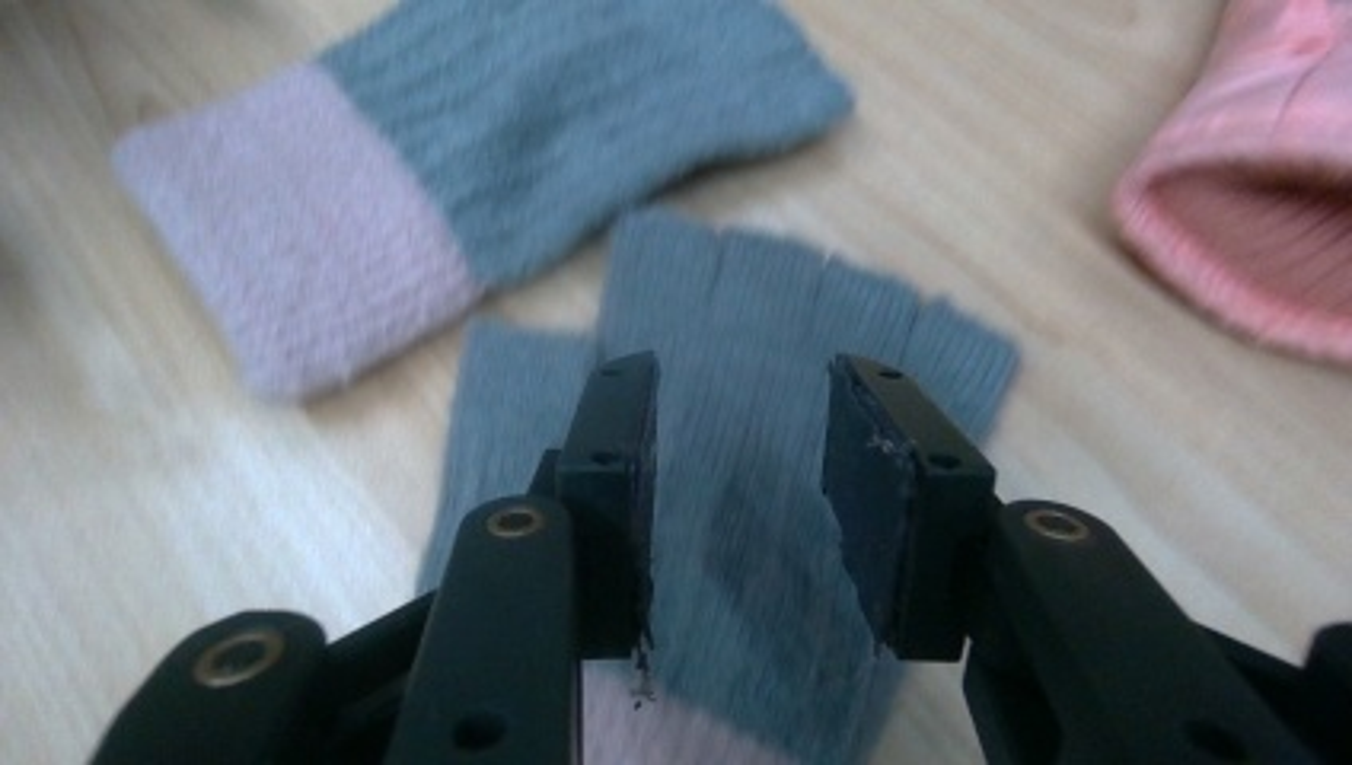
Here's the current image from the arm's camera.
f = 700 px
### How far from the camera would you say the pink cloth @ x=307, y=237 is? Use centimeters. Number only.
15.0

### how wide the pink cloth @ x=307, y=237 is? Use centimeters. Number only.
5.1

